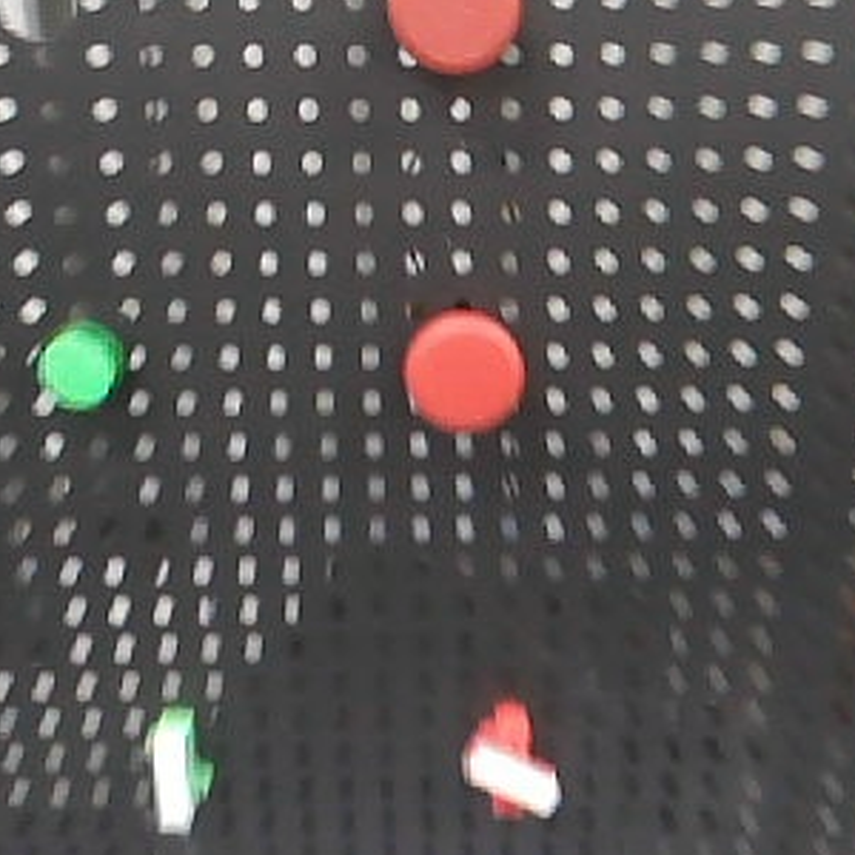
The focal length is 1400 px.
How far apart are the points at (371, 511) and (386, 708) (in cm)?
8.0
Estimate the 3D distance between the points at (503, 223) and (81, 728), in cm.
25.0
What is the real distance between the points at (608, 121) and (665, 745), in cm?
23.3
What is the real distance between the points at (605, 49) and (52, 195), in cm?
18.3
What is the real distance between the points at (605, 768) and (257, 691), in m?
0.139
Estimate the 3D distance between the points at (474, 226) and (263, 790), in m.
0.235
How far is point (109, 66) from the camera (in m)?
0.439
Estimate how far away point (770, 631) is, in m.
0.525
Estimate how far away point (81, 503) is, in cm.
49.8
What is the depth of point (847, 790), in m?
0.558
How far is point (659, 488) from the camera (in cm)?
50.2
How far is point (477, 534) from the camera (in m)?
0.509
